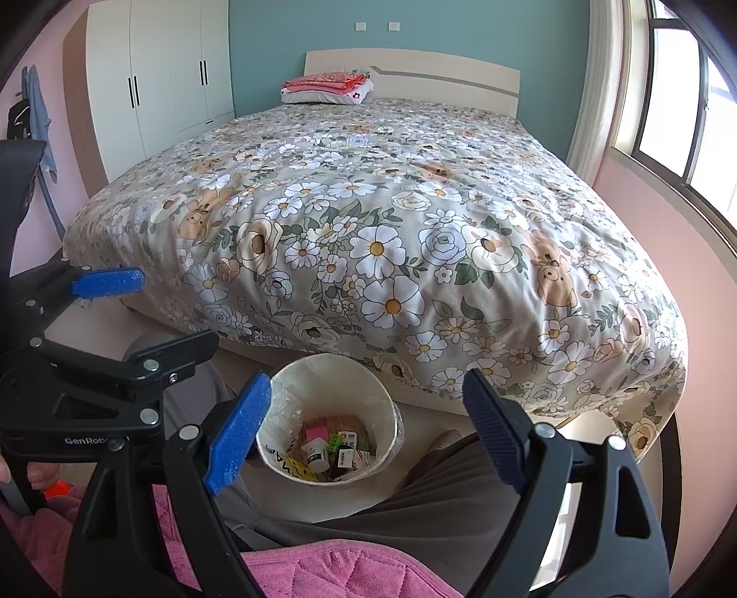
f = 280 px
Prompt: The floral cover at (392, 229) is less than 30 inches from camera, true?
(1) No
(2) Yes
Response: 2

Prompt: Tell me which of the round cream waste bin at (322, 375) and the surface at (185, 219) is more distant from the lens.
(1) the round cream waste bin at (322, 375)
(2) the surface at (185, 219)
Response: 1

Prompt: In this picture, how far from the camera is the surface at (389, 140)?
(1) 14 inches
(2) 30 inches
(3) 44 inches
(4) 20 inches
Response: 2

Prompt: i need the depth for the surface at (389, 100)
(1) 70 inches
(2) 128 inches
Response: 1

